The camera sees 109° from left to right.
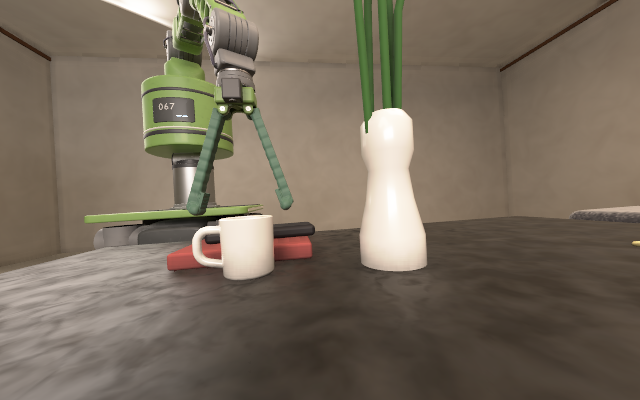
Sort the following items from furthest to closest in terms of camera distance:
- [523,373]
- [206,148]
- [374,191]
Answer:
1. [206,148]
2. [374,191]
3. [523,373]

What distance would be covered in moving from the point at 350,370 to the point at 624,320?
7.60 inches

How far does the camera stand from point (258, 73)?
3.487 meters

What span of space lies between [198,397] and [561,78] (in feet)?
16.304

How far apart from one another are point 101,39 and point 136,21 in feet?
2.239

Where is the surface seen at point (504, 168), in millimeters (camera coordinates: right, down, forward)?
(3295, -563, 4067)

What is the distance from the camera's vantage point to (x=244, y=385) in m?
0.118

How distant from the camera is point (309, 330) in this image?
0.539 ft

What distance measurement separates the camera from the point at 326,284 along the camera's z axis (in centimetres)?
25.1

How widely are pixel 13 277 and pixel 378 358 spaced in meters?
0.561

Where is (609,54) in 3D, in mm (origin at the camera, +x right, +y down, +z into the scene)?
(3457, -1738, 2720)

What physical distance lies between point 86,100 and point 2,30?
0.868m

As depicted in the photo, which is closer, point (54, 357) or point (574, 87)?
point (54, 357)

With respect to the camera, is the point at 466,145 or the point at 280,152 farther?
the point at 466,145

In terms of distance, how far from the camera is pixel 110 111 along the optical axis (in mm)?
3203

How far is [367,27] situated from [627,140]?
4176mm

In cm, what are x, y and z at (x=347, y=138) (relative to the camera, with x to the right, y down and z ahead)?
(44.4, -99.2, 367.3)

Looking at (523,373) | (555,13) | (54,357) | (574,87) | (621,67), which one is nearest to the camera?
(523,373)

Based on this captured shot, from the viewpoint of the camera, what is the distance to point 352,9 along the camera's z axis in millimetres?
2633

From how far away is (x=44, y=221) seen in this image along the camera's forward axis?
292.1cm

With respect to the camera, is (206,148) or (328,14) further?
(328,14)

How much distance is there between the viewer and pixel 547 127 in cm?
340.3

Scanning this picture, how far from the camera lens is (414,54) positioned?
3547 mm
